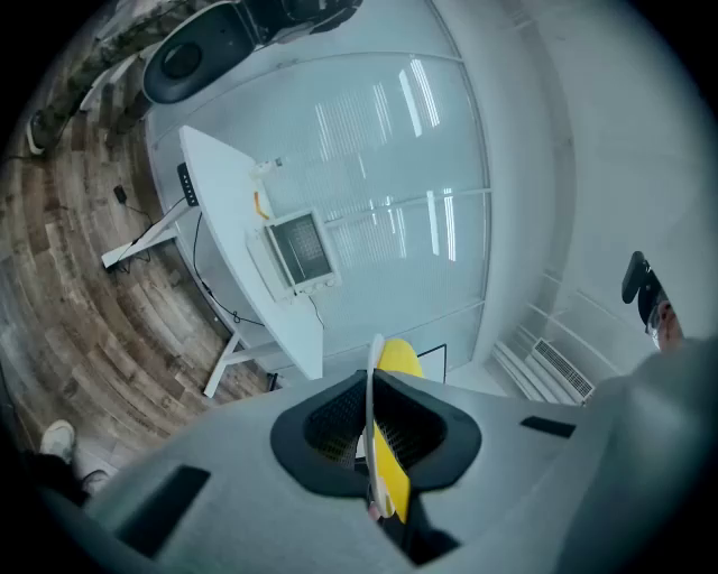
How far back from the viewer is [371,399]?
0.097 metres

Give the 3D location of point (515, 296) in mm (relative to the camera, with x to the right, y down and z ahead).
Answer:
(1439, 86, 1277)

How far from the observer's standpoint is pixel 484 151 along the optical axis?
732mm

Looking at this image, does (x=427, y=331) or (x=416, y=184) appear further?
(x=427, y=331)

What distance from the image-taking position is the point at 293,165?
2.234 ft

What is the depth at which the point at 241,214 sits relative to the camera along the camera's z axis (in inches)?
20.94

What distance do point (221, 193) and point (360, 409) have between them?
0.705 metres

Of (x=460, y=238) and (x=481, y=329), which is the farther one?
(x=481, y=329)

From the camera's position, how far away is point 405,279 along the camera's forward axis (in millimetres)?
1040

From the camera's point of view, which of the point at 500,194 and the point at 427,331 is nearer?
the point at 500,194

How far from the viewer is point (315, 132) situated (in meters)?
0.625

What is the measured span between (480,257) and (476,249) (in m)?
0.083

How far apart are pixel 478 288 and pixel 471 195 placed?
0.691 m

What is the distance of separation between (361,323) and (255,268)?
30.37 inches

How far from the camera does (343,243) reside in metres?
0.892

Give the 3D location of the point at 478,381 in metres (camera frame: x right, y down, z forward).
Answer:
(1.583, 1.297, 1.877)

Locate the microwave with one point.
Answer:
[297,249]

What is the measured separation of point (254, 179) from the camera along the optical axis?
0.671 m
